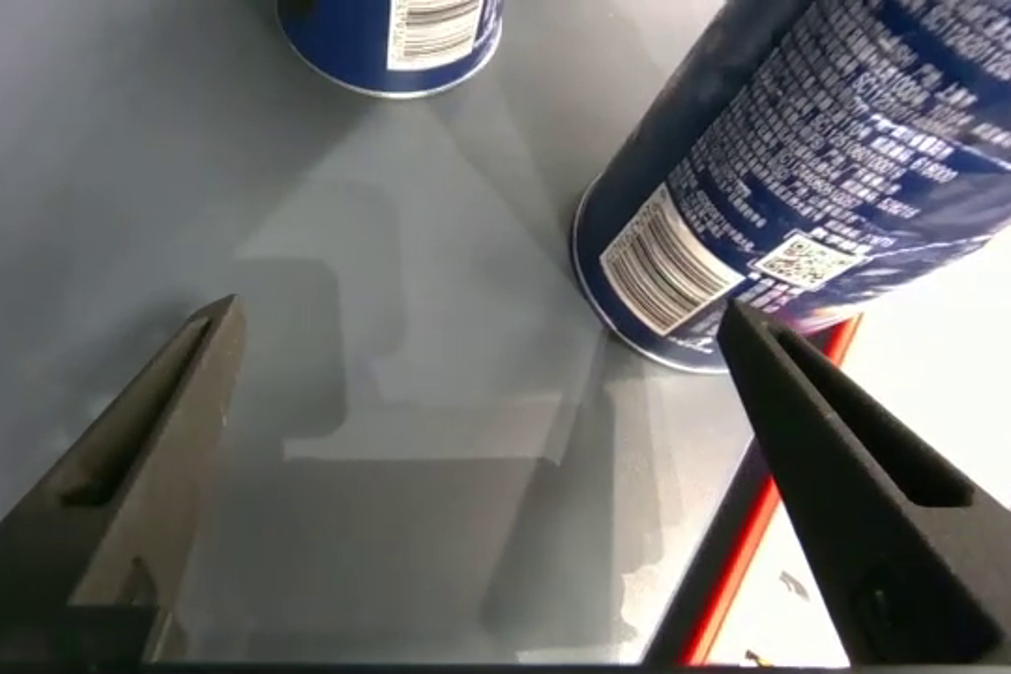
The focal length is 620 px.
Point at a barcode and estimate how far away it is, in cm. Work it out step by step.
Pixel: (661, 278)
Endpoints: (628, 225), (700, 309)
Size in pixels = √((700 − 628)² + (309 − 225)²) = 111 px
True size ≈ 2.3 cm
Depth = focal length × true size / size in pixels = 620 × 2.3 / 111 = 12.8 cm
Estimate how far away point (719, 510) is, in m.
0.15
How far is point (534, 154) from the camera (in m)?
0.17
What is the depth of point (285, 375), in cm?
14.5
